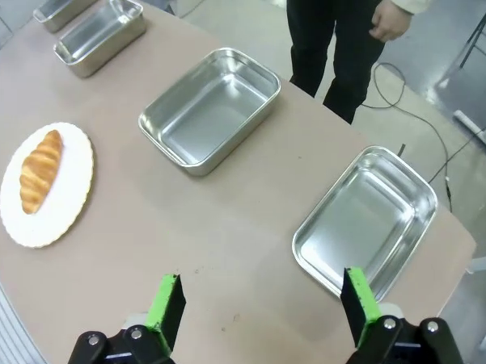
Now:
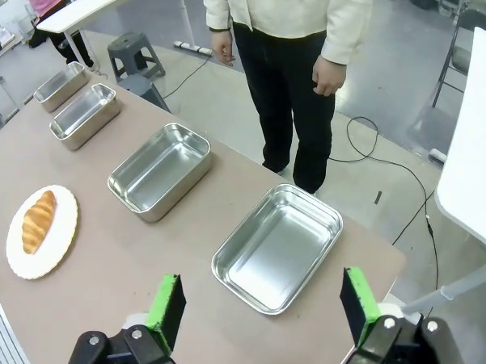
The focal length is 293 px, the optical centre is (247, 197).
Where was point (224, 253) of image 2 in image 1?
[303, 228]
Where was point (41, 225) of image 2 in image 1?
[44, 177]
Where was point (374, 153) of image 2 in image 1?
[399, 103]
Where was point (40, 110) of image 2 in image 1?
[41, 31]
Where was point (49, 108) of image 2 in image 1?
[52, 28]
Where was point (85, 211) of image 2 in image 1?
[103, 156]
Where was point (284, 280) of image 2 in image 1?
[363, 261]
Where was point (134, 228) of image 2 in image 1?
[173, 182]
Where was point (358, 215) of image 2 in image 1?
hidden
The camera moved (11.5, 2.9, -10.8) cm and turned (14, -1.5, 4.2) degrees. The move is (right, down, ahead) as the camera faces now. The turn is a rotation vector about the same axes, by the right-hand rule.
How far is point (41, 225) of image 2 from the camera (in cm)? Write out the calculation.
Same point in image 1: (44, 177)
Lens distortion: too large to triangulate
Depth ≈ 50.2 cm
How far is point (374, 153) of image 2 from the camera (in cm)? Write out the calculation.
Same point in image 1: (399, 103)
Lens distortion: too large to triangulate
Depth ≈ 159.9 cm
